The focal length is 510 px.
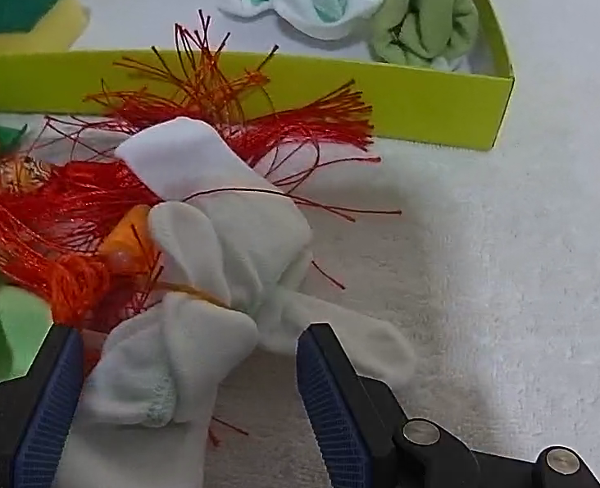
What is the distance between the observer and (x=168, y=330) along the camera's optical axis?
0.106 m

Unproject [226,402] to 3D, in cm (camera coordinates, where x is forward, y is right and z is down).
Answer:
(12.8, -1.8, 4.2)

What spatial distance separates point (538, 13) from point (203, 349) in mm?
269

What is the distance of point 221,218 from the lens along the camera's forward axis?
0.416ft

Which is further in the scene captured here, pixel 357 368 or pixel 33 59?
pixel 33 59

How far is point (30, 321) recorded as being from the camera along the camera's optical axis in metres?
0.116

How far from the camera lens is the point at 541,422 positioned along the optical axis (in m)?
0.123

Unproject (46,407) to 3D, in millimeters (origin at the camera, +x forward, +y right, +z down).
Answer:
(80, -44, 31)

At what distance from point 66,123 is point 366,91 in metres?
0.123

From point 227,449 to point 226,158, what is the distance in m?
0.080

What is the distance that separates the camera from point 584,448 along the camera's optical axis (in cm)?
11.8

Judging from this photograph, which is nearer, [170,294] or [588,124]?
[170,294]

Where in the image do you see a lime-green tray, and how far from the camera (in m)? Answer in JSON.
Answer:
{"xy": [318, 84], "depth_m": 0.166}

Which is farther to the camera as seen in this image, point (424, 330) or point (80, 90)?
point (80, 90)

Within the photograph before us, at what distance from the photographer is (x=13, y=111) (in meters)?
0.195

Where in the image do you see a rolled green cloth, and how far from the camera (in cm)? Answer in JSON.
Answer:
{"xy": [420, 3], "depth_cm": 17.5}

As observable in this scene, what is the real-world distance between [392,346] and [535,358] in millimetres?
45

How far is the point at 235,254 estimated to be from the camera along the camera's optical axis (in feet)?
0.404

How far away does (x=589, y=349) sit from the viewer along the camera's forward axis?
0.135 meters

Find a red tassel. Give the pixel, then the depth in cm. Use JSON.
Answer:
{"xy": [59, 216], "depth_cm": 14.8}
